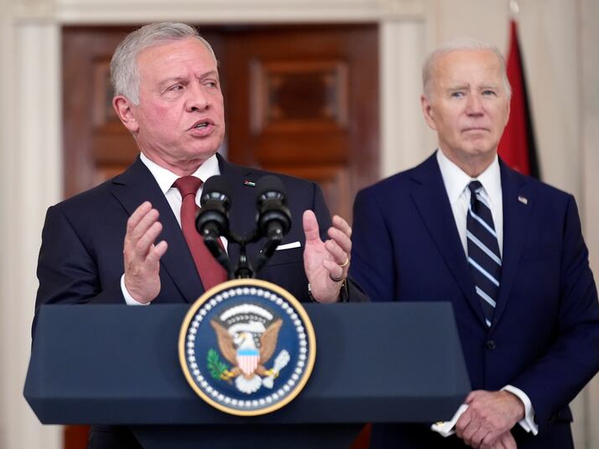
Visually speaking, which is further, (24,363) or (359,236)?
(24,363)

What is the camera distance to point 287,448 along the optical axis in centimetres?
380

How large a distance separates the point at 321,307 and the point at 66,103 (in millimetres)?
8046

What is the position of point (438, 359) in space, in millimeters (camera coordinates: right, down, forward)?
(241, 234, 3635)

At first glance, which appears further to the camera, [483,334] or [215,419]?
[483,334]

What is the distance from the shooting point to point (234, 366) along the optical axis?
11.5 ft

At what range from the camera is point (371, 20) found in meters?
11.3

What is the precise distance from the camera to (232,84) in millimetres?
11718

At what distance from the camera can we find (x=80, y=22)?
11.4 metres

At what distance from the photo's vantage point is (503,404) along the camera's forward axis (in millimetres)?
5618

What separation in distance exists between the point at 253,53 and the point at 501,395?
20.5 feet

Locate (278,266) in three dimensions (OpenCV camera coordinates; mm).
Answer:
(-49, 97, 4832)

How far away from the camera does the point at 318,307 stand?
3654 millimetres

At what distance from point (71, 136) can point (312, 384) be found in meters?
8.09

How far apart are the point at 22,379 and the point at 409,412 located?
7.63 meters

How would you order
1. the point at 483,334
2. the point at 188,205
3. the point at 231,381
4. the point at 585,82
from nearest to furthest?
the point at 231,381
the point at 188,205
the point at 483,334
the point at 585,82

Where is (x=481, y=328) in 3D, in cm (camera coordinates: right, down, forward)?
(52, 29, 596)

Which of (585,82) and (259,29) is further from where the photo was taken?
(259,29)

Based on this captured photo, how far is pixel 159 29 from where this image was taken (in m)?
5.24

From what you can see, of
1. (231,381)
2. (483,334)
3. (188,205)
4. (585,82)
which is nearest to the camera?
(231,381)

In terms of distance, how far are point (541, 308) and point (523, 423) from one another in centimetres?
48

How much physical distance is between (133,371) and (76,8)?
791 centimetres

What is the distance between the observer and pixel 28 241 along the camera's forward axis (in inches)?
441
